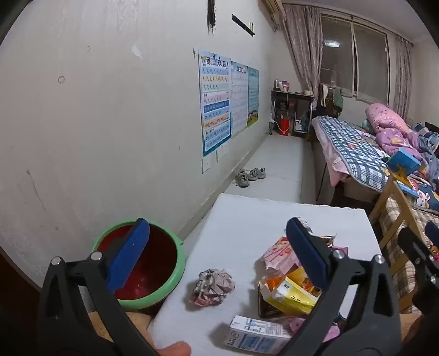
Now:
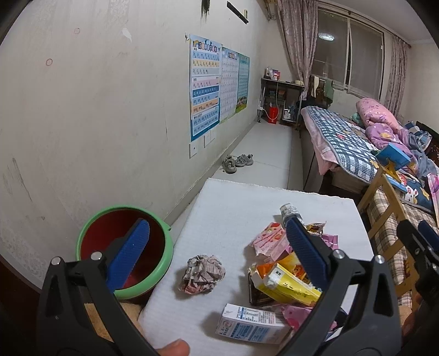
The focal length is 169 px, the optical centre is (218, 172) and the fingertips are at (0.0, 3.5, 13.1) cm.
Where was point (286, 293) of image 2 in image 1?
[293, 306]
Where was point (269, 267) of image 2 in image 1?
[278, 280]
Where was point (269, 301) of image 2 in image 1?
[277, 314]
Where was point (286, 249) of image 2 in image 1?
[296, 262]
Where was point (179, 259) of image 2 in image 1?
[191, 272]
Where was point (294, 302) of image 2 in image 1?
[301, 314]
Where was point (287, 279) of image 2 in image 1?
[295, 292]
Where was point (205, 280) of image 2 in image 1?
[215, 293]
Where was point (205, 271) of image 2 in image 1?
[216, 284]
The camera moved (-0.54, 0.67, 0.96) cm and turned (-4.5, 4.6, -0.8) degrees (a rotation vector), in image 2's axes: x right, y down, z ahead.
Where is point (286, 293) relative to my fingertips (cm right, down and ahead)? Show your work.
Same point in image 1: (293, 306)
Lens distortion: too large to triangulate
Estimated depth ≈ 19.2 cm
Right of the camera ≈ 10.2 cm
Down from the camera ≈ 18.5 cm
Offset = (right, down, depth) − fingertips = (10.2, 18.5, 19.2) − (0.0, 3.5, 13.1) = (10.2, 15.0, 6.1) cm
Would closing now pinch that exact spot? no
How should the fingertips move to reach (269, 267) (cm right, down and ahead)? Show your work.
Same point in image 1: (278, 280)
Lens distortion: too large to triangulate
Estimated depth ≈ 25.9 cm
Right of the camera ≈ 9.2 cm
Down from the camera ≈ 17.1 cm
Offset = (right, down, depth) − fingertips = (9.2, 17.1, 25.9) − (0.0, 3.5, 13.1) = (9.2, 13.6, 12.8) cm
Would closing now pinch that exact spot? no
